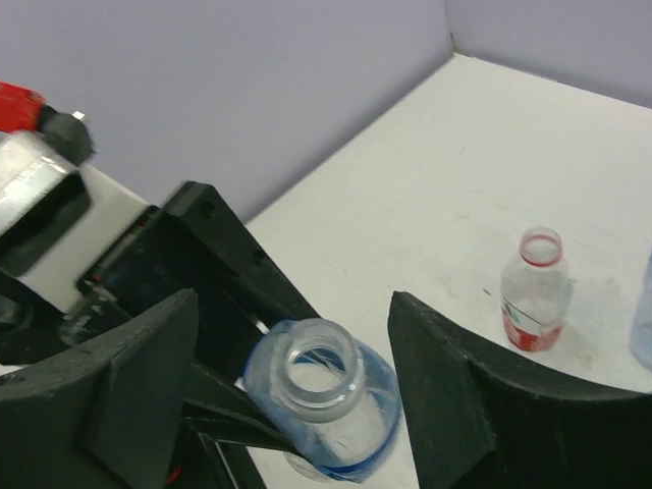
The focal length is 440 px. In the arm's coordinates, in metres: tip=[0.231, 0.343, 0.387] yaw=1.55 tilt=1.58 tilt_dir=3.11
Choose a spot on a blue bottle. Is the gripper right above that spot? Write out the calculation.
Blue bottle: at (321, 382)
Spot straight below the gripper: (313, 324)
Offset right in the picture ≈ -0.002 m
Offset up in the picture ≈ -0.018 m
Picture right, in the arm's axes = (cos(yaw), sin(yaw)) = (cos(1.55), sin(1.55)) = (0.021, 1.000)
Picture up, in the arm's axes = (-sin(yaw), cos(yaw)) = (-1.000, 0.021)
Move = offset right × picture right + offset up × picture up = -0.002 × (0.021, 1.000) + (-0.018) × (-1.000, 0.021) = (0.018, -0.002) m
Goal = tip + move = (0.231, 0.343) + (0.018, -0.002) = (0.249, 0.341) m
Distance to move = √(0.018² + (-0.002)²) = 0.018 m
Lined up (within 0.02 m)? 0.018 < 0.02, so yes
